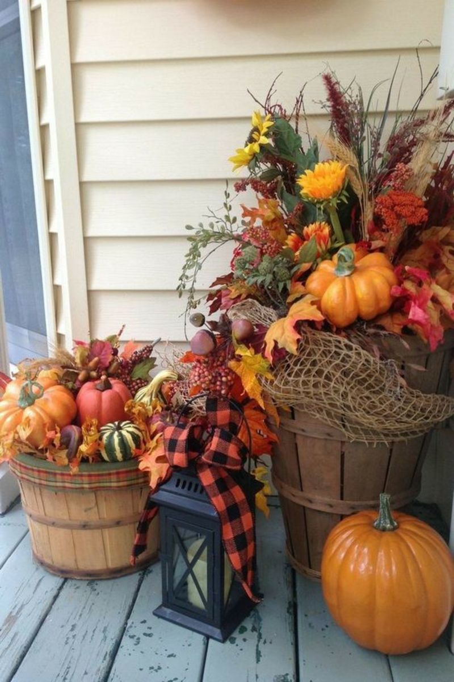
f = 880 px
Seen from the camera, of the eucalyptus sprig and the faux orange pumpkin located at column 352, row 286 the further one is the eucalyptus sprig.
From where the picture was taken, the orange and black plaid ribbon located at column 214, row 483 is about 5 ft away.
